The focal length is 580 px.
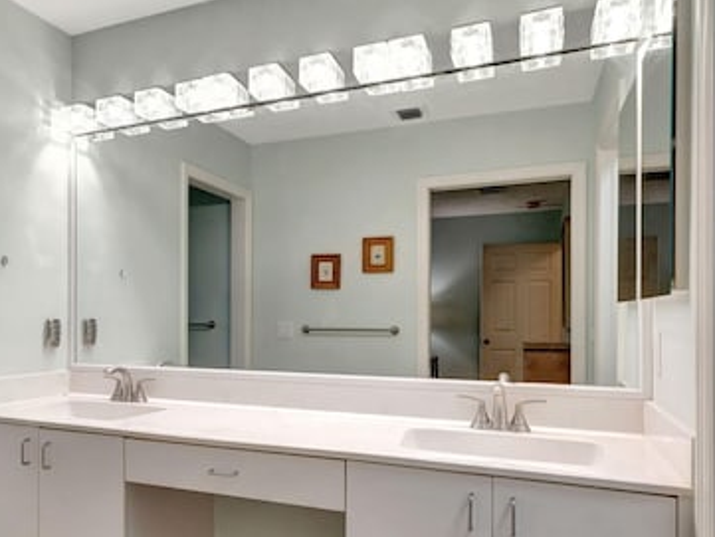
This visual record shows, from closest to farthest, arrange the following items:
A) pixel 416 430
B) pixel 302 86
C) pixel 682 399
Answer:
pixel 682 399
pixel 416 430
pixel 302 86

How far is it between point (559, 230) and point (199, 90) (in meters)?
1.43

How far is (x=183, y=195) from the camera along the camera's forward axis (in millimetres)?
2358

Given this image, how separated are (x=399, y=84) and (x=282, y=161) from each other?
0.51m

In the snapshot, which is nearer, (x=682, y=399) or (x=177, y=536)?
(x=682, y=399)

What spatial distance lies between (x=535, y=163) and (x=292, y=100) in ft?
2.92

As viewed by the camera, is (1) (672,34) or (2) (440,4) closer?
(1) (672,34)

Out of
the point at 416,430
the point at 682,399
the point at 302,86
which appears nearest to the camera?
the point at 682,399

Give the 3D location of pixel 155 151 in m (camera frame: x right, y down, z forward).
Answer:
(-0.87, -0.50, 2.40)

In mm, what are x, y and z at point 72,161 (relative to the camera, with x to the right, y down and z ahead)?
(-1287, -483, 2451)

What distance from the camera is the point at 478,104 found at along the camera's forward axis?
2051 mm

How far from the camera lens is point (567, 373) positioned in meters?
1.91

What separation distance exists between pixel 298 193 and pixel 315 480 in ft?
3.63

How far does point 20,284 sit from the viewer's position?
7.09 feet

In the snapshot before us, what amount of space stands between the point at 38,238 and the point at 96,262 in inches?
10.5

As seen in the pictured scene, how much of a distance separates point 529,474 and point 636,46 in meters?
1.29

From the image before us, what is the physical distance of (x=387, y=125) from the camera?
2146mm

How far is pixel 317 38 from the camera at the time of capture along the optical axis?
2.16 metres

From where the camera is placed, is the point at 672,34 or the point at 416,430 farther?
the point at 416,430

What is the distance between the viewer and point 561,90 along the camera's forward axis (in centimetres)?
198

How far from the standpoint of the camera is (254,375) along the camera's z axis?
7.09ft

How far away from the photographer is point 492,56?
1.99m

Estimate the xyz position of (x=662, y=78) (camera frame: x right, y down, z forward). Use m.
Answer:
(0.71, -0.45, 1.55)
